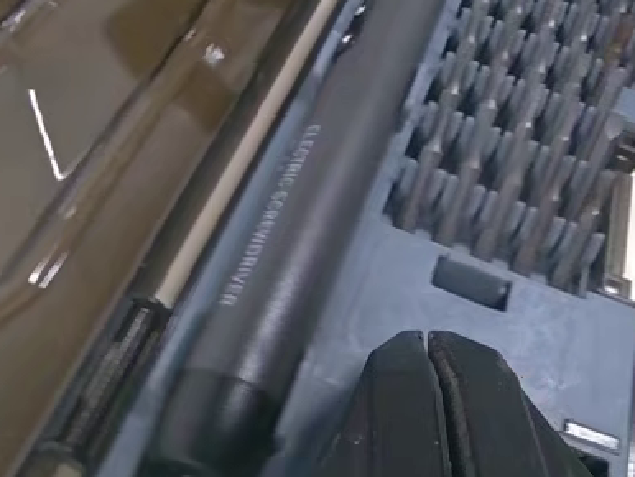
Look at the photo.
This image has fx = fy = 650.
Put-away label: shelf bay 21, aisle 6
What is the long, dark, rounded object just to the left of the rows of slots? It is an electric screwdriver.
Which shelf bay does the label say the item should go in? The label says it should go in shelf bay 21.
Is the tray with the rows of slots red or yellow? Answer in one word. Grey
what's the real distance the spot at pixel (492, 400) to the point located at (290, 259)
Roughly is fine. They're about 2 inches apart.
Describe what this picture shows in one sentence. A dark electric screwdriver lies in a grey case beside rows of small slots, with dark gripper fingers at the bottom of the view.
